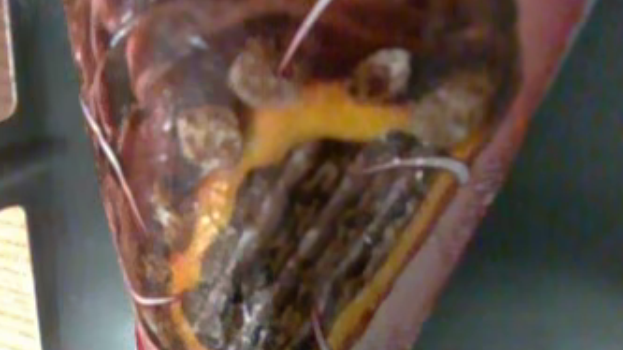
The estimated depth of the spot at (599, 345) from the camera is 10.3 centimeters.
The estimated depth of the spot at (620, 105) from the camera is 9.2 centimeters.
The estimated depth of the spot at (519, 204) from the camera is 10.0 centimeters.
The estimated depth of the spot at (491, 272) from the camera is 10.5 centimeters.
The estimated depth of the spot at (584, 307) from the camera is 10.2 centimeters.
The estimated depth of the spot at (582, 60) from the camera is 9.2 centimeters.
